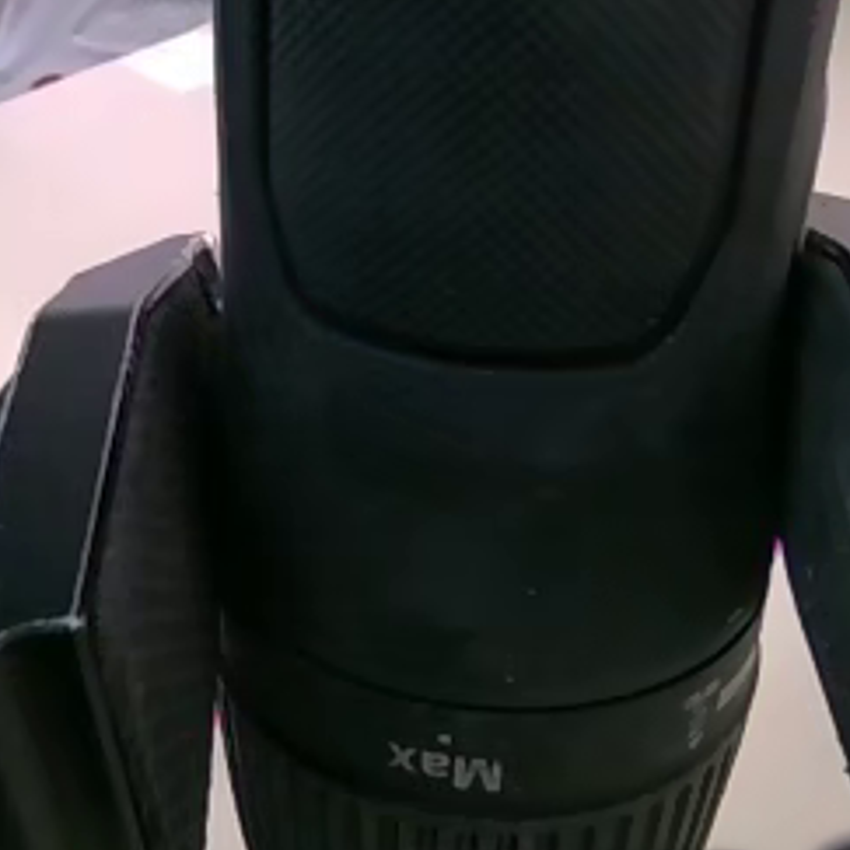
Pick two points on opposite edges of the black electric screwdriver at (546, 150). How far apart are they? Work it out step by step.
Real span ~ 3.2 cm
Edges: (225, 150), (816, 150)
Span in pixels = 816 - 225 = 591 px
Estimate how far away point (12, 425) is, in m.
0.07
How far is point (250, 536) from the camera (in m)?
0.09
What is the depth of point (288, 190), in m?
0.07
